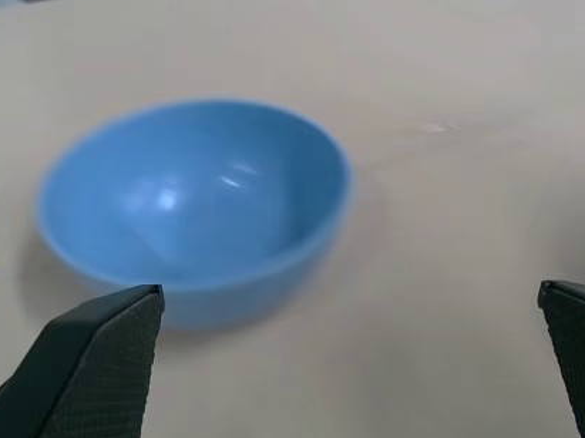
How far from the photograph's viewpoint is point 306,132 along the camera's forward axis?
280mm

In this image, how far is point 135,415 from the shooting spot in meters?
0.09

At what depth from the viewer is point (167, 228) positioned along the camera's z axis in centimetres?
27.8

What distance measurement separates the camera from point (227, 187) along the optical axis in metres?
0.30

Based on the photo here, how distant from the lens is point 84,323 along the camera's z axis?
7.5 cm

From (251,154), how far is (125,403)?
8.93 inches

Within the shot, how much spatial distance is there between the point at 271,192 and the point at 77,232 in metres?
0.10

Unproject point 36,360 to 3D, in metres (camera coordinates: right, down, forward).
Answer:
(-0.031, 0.017, 0.068)

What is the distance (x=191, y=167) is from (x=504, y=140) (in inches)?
7.89

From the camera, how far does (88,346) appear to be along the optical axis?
70 mm

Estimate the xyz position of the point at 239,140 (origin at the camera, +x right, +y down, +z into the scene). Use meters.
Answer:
(-0.027, -0.041, 0.299)

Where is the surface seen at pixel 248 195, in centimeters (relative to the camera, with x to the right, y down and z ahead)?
(-2.3, -1.2, 29.5)

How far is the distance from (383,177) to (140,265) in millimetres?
151

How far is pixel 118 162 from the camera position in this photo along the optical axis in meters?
0.28

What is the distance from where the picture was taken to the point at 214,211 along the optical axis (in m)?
0.29

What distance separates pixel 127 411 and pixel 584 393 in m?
0.07

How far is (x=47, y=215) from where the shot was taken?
240mm

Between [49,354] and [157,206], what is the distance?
218mm
